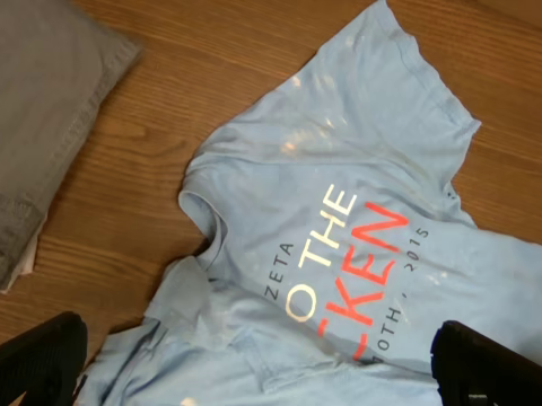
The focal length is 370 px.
* **forward TCP travel left to the grey garment at (x=14, y=65):** 21 cm
* **the light blue T-shirt at (x=320, y=199) from gripper fingertips:** 29 cm
* **the grey garment at (x=14, y=65) up/down offset (gripper frame):** 5 cm up
* **the grey garment at (x=14, y=65) lateral side relative to the gripper:** left
